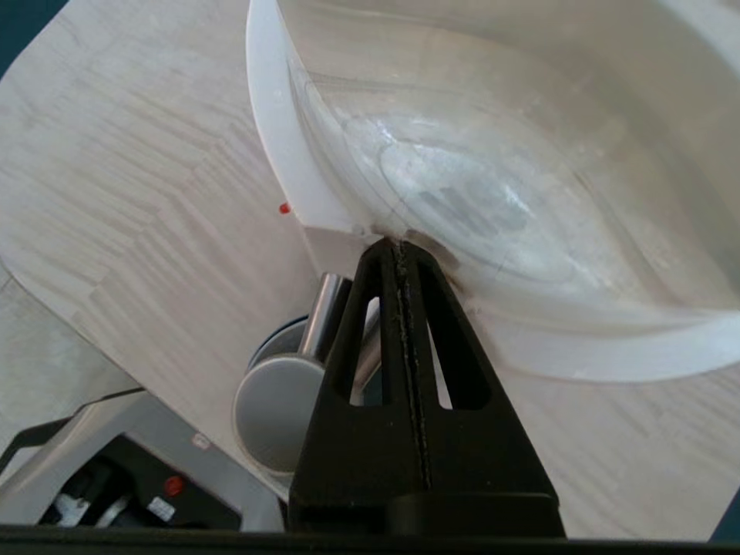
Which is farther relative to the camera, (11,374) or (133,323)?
(11,374)

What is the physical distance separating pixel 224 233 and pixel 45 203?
5.61 inches

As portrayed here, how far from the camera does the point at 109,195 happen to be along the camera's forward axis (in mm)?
370

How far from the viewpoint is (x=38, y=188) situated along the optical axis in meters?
0.37

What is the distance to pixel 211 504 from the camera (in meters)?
0.82

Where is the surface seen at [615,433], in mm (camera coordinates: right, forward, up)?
(166, 341, -106)

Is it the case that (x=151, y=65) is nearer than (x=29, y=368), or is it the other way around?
(x=151, y=65)

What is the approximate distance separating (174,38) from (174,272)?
19.3 cm

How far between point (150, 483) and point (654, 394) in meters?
0.80

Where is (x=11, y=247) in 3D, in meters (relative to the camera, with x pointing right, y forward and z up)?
(-0.272, 0.361, 0.023)

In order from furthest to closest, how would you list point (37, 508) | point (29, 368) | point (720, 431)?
1. point (29, 368)
2. point (37, 508)
3. point (720, 431)

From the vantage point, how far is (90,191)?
14.56 inches

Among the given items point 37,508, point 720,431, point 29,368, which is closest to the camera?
point 720,431

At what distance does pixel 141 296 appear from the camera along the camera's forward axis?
0.36m

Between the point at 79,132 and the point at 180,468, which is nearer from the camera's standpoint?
the point at 79,132

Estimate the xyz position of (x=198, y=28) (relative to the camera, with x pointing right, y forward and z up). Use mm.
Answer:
(-140, 395, 202)

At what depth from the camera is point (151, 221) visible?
0.37 m

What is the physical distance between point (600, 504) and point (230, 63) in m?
0.42

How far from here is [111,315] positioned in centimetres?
35.4

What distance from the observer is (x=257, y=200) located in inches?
14.56

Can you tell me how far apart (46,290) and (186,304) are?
10.6 centimetres

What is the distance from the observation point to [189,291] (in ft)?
1.18

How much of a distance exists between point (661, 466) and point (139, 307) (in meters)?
0.38
